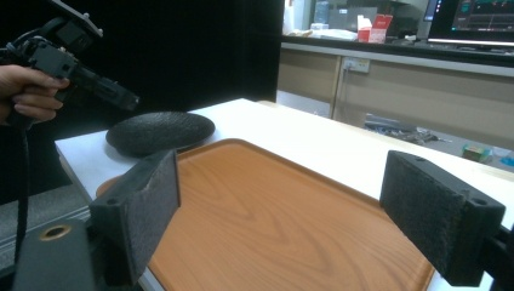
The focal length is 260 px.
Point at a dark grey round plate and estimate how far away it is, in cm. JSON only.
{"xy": [152, 132], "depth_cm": 55.2}
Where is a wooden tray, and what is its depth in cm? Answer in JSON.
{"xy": [273, 229], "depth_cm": 30.9}
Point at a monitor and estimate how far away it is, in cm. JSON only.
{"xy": [472, 22], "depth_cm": 122.4}
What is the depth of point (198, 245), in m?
0.285
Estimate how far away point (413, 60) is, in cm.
102.7
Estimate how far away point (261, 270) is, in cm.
25.8
